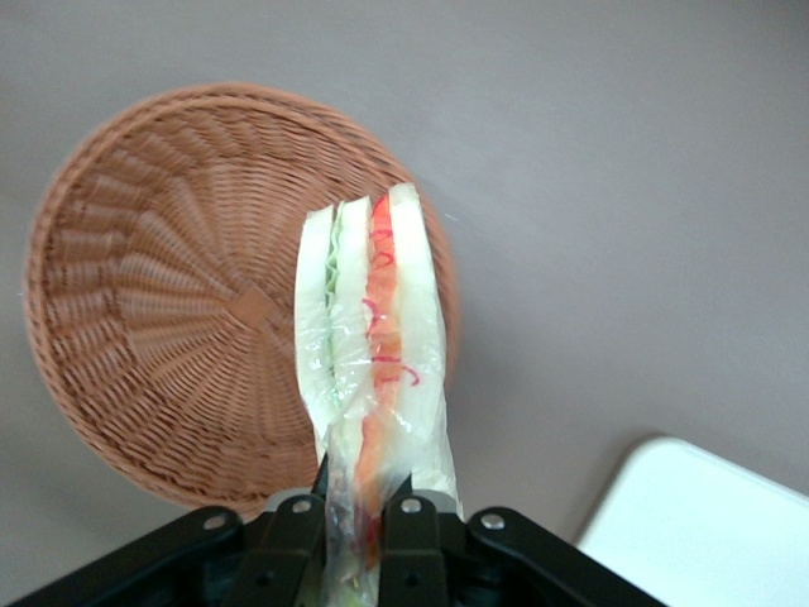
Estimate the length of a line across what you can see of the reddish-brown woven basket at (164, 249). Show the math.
Actual span ≈ 28.1 cm
Edge pixels: (131, 479), (260, 87)
Span in the image = √((260 − 131)² + (479 − 87)²) = 413 px
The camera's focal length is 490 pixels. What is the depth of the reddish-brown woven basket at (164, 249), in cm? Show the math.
Depth = focal length × actual span ÷ span in the image = 490 × 28.1 ÷ 413 = 33.3 cm
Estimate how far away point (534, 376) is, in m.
0.381
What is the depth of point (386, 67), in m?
0.349
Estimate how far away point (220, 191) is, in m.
0.354
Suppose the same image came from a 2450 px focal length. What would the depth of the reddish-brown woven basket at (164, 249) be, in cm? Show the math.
Depth = focal length × actual span ÷ span in the image = 2450 × 28.1 ÷ 413 = 166.7 cm
